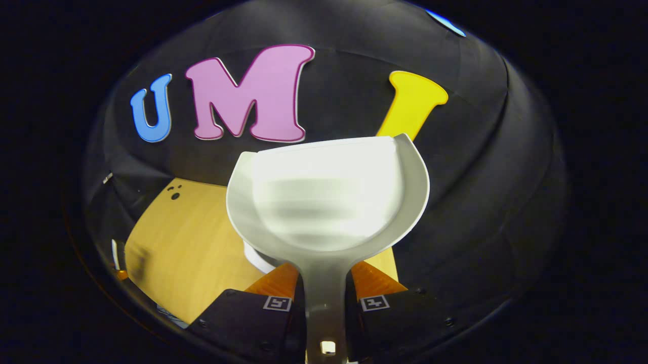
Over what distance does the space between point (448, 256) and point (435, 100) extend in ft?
2.229

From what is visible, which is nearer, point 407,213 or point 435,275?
point 407,213

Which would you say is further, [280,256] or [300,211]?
[300,211]

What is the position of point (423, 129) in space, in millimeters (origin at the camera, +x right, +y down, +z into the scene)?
(241, -158, 319)

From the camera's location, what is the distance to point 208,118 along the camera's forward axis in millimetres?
307

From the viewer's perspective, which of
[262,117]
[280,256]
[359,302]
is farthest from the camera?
[262,117]

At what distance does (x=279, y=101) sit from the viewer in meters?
0.286

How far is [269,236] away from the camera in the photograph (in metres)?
0.142

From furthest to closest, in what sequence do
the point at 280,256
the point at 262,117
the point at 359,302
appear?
the point at 262,117 > the point at 280,256 > the point at 359,302

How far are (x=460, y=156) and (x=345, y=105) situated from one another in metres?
0.401

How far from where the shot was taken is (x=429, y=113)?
0.279 metres

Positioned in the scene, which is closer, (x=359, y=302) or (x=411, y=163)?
(x=359, y=302)

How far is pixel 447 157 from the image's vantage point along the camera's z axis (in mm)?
381

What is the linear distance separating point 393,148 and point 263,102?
0.936 ft

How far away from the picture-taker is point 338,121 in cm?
32.2

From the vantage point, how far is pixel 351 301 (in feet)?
0.220

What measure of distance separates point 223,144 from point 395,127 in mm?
461

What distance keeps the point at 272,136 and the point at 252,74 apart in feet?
0.600

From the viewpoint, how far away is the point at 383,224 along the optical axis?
0.141 m

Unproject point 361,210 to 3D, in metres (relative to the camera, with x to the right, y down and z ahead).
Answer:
(0.036, 0.027, 0.153)

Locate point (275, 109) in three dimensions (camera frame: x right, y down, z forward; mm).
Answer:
(-106, -188, 301)

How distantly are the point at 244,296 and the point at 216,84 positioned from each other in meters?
0.425

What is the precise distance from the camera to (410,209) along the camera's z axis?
0.125 meters
